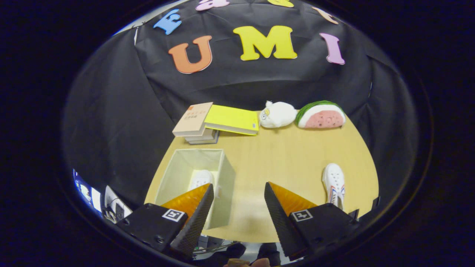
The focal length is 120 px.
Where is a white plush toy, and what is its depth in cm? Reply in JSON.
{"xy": [277, 114], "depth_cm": 54.5}
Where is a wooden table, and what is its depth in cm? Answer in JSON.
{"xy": [282, 155], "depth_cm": 47.8}
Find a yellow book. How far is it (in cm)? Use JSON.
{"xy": [233, 119], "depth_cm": 59.2}
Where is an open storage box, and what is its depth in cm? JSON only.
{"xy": [226, 174], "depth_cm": 35.6}
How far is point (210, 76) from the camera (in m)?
0.707
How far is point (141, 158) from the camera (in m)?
0.734
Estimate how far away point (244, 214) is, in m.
0.314
